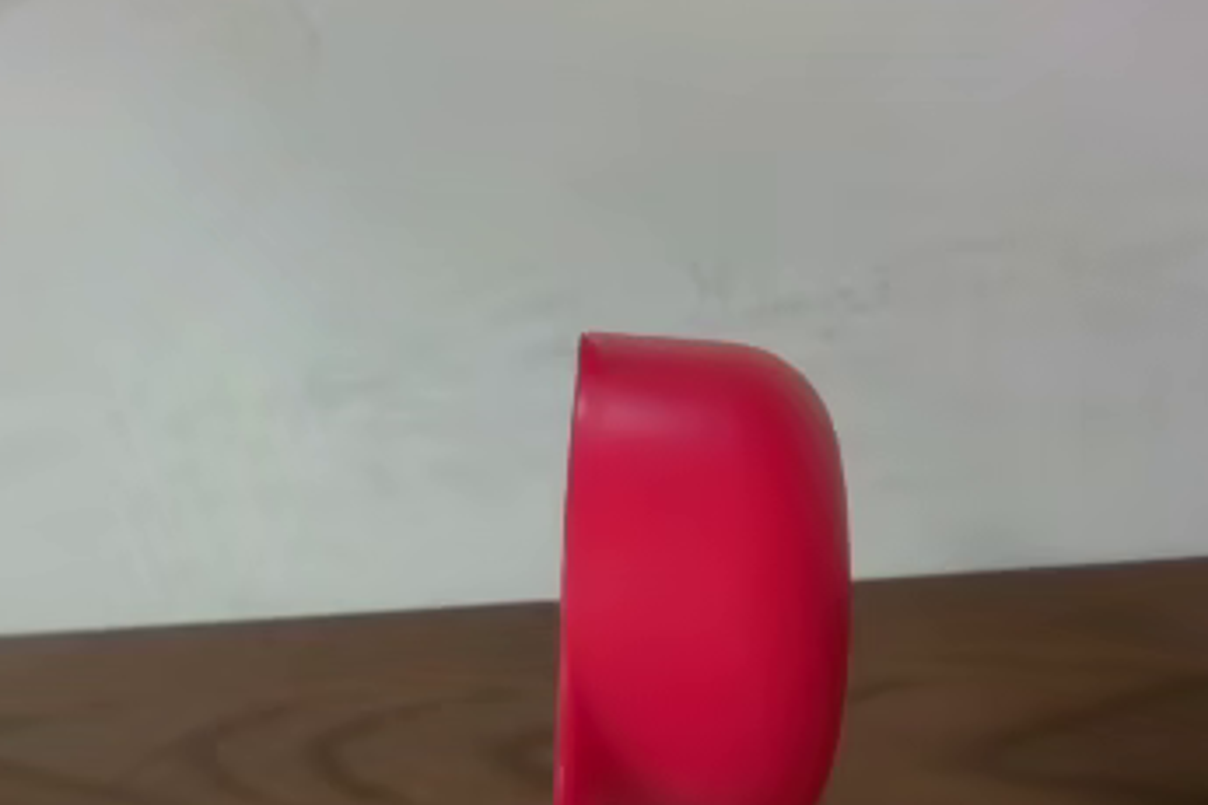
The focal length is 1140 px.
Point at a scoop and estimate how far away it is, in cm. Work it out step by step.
Location: (705, 533)
Edge pixels: (563, 621), (846, 636)
Span in pixels = √((846 − 563)² + (636 − 621)²) = 283 px
Real span ≈ 2.7 cm
Depth = focal length × real span ÷ span in pixels = 1140 × 2.7 ÷ 283 = 10.9 cm
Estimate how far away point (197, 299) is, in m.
0.554
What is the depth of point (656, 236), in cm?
45.7
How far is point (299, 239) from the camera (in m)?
0.513
